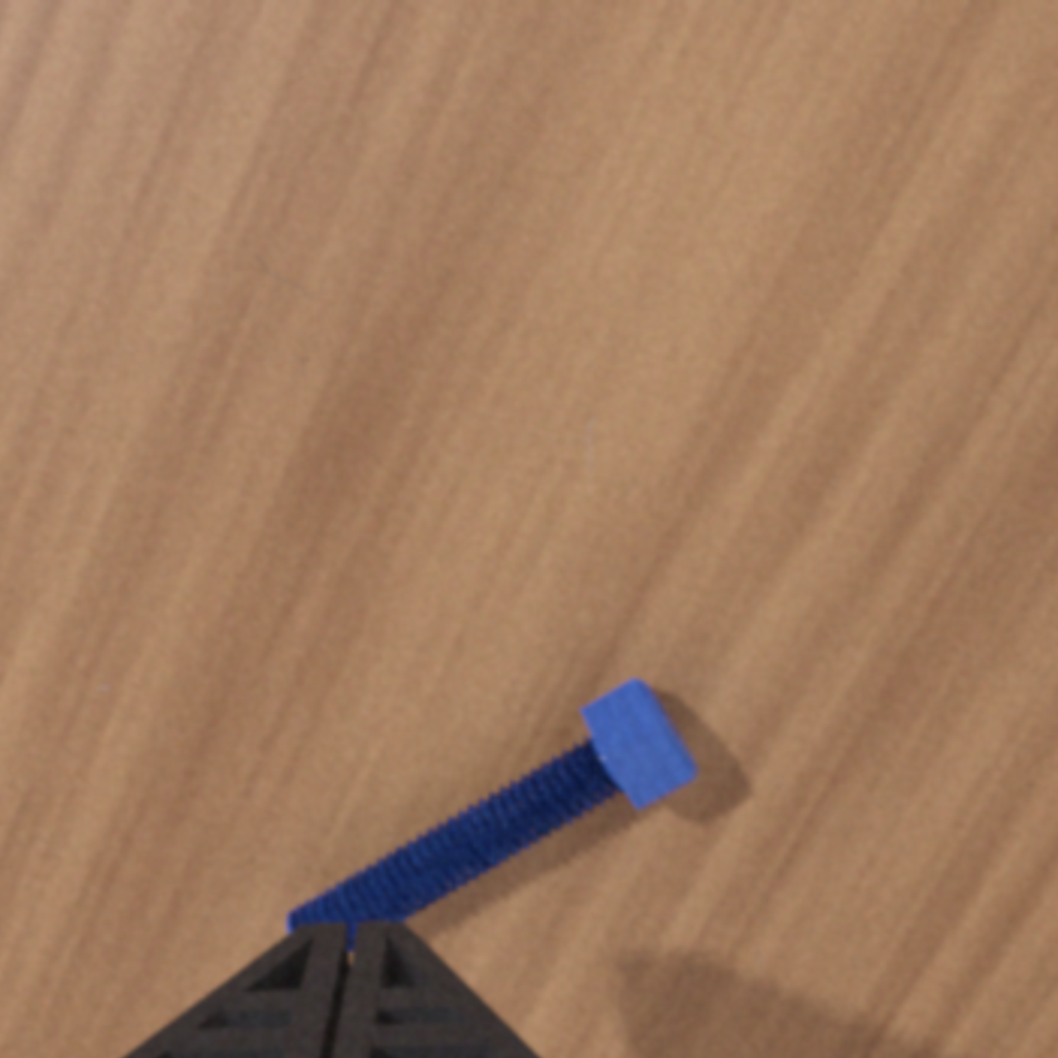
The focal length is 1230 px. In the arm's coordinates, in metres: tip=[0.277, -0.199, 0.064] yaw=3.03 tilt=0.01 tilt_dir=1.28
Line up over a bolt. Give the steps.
Bolt: at (519, 812)
Where the gripper would land: (383, 768)
Offset right in the picture ~ 0.015 m
Offset up in the picture ~ -0.001 m
Picture right, in the arm's axes = (cos(yaw), sin(yaw)) = (cos(3.03), sin(3.03)) = (-0.994, 0.111)
Picture up, in the arm's axes = (-sin(yaw), cos(yaw)) = (-0.111, -0.994)
Move = offset right * picture right + offset up * picture up = 0.015 * (-0.994, 0.111) + (-0.001) * (-0.111, -0.994) = (-0.015, 0.003) m
Target = tip + move = (0.277, -0.199) + (-0.015, 0.003) = (0.262, -0.196) m
Distance to move = sqrt((-0.015)**2 + 0.003**2) = 0.015 m
Lined up before moving (within 0.02 m)? 0.015 < 0.02, so yes
